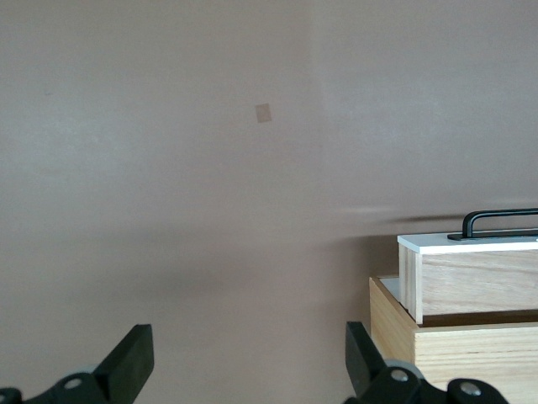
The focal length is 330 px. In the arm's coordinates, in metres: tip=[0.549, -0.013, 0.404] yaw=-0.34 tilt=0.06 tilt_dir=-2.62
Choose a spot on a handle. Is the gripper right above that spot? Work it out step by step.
Handle: pixel (473, 216)
Going straight down, the gripper lands at: (274, 210)
Gap right in the image ≈ 0.256 m
Gap up in the image ≈ 0.010 m
Image right, in the arm's axes = (cos(yaw), sin(yaw)) = (cos(-0.34), sin(-0.34)) = (0.943, -0.333)
Image up, in the arm's axes = (-sin(yaw), cos(yaw)) = (0.333, 0.943)
Move = gap right × image right + gap up × image up = 0.256 × (0.943, -0.333) + 0.010 × (0.333, 0.943) = (0.245, -0.076) m
Target = tip + move = (0.549, -0.013) + (0.245, -0.076) = (0.794, -0.089) m
Length of the move = √(0.245² + (-0.076)²) = 0.257 m
Lined up (within 0.02 m)? 0.257 ≥ 0.02, so no
